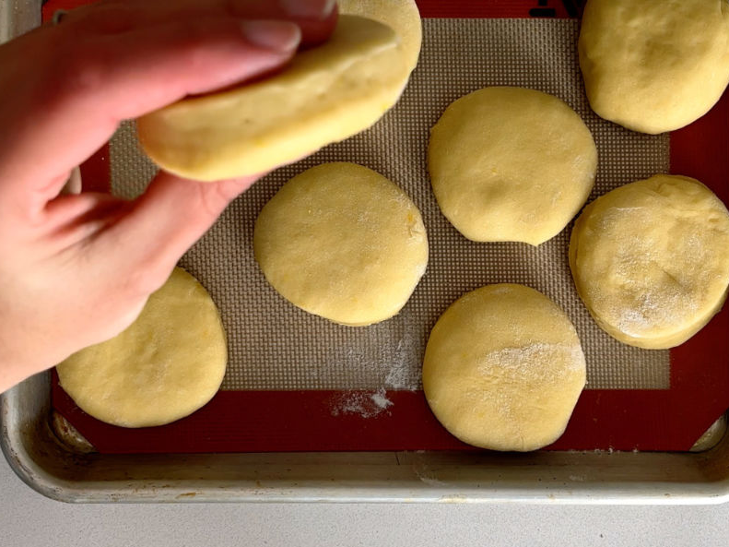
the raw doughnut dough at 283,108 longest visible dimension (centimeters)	7.6
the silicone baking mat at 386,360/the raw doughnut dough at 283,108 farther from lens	silicone baking mat
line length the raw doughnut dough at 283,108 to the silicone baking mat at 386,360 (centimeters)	18.4
